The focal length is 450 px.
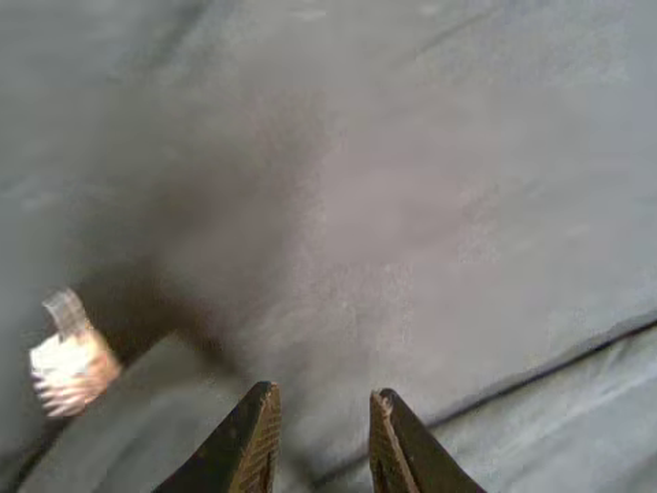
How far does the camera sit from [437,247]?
0.601 feet

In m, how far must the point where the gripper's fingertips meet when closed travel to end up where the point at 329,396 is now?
0.085

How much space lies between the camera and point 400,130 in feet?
0.580

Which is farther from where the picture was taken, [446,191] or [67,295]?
[446,191]

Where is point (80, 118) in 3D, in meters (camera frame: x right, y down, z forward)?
(-0.085, -0.044, 0.151)

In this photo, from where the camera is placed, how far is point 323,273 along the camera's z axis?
0.173m

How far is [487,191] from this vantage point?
187 millimetres

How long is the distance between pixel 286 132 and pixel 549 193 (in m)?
0.117

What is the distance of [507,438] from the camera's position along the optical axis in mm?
195

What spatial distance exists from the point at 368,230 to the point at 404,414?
0.344ft

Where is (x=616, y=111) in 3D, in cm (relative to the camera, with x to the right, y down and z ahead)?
(13.0, -6.1, 19.9)

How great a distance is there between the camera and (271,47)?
0.538 ft

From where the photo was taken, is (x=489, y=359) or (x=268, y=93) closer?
(x=268, y=93)

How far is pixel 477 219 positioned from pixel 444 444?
9.6 centimetres

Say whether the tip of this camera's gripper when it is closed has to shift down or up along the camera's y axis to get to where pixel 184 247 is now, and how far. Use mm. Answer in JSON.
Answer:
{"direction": "up", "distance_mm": 34}

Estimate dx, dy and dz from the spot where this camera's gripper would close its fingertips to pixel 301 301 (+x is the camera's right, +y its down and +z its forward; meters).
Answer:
(-0.009, -0.013, 0.077)

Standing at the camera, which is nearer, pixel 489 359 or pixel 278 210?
pixel 278 210

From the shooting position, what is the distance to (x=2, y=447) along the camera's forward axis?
0.151 m

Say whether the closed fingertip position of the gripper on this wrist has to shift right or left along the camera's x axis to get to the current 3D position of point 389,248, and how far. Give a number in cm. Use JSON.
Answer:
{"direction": "right", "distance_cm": 2.5}

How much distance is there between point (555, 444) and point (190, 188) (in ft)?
0.634

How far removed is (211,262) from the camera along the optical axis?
0.536ft

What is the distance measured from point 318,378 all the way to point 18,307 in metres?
0.109

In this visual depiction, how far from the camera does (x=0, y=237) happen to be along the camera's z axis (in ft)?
0.485

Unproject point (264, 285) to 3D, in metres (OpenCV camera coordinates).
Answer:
(-0.024, 0.015, 0.168)

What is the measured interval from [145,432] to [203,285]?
0.179 feet
